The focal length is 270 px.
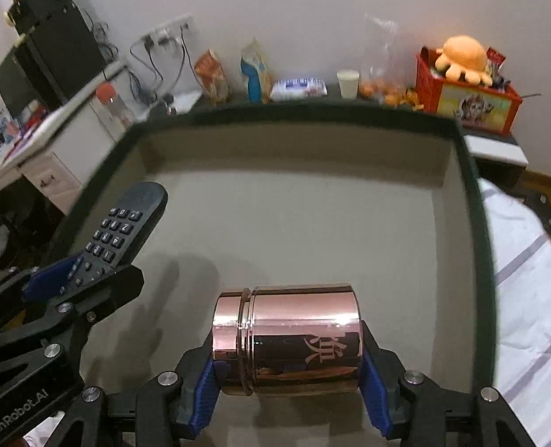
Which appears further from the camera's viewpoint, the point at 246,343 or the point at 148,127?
the point at 148,127

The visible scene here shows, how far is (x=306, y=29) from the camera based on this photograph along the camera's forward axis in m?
0.756

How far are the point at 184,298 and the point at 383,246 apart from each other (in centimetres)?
13.5

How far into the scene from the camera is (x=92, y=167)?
0.844 m

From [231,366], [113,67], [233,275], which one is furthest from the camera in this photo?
[113,67]

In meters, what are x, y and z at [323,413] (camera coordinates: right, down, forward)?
(0.024, 0.098, 0.114)

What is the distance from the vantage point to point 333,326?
8.5 cm

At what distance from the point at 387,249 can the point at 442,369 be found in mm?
82

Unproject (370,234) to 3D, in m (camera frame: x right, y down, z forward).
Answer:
(0.062, 0.006, 0.170)

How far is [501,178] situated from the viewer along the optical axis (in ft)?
2.129

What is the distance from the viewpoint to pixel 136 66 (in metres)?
0.926

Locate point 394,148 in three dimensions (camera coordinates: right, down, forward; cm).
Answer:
(8.5, -5.7, 18.0)

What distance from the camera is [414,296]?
14.1 cm

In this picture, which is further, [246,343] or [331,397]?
[331,397]

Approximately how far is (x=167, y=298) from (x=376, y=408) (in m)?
0.152

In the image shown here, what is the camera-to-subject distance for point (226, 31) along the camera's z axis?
2.630 feet

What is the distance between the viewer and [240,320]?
0.294 ft

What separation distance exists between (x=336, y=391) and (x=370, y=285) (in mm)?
77

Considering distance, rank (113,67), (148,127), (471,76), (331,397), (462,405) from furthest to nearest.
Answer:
(113,67) > (471,76) > (148,127) > (331,397) > (462,405)

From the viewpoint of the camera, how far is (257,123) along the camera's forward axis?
204 mm

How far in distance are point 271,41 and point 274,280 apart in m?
0.949

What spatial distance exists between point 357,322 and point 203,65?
1010mm
